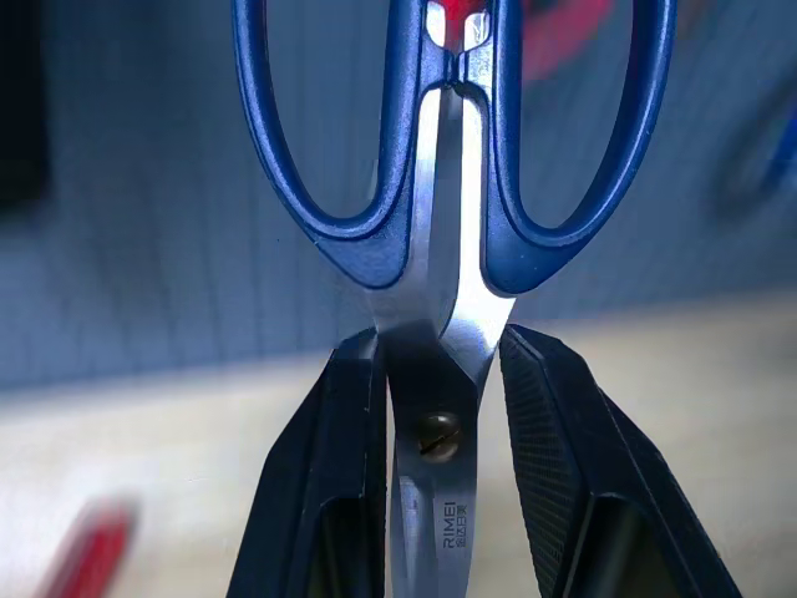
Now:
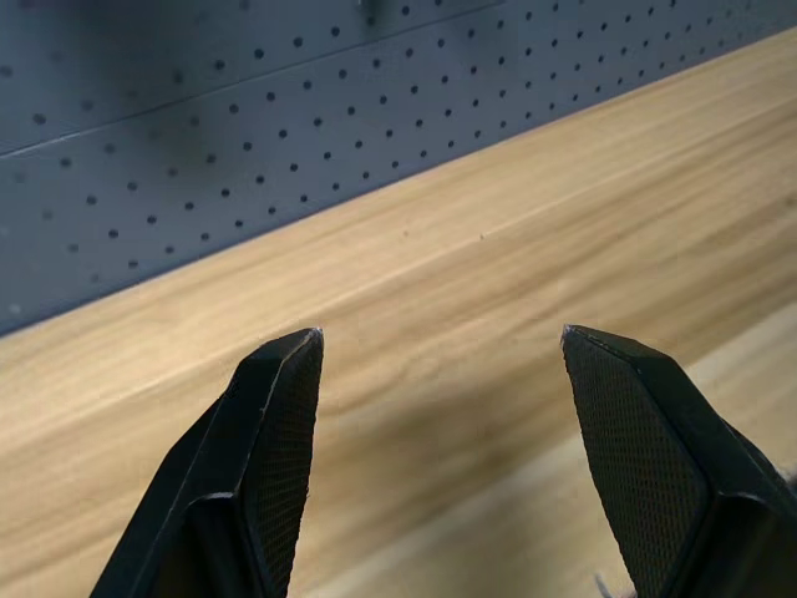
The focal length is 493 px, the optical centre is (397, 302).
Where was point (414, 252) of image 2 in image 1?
hidden
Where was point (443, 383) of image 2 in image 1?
out of view
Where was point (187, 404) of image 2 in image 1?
out of view
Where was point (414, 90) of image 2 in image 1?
hidden
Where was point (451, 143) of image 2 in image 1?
hidden
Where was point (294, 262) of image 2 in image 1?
[220, 439]
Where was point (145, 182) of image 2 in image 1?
[82, 301]
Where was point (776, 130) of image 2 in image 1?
[755, 438]
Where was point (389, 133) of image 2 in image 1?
hidden
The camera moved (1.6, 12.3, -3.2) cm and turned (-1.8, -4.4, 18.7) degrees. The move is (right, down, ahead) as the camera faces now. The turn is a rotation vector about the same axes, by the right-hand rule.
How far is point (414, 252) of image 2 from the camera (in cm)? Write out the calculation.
In image 1: hidden, so can't triangulate
Depth by eye: about 31.0 cm
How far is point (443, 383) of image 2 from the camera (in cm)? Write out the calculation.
In image 1: out of view, so can't triangulate
Depth by eye: about 23.2 cm
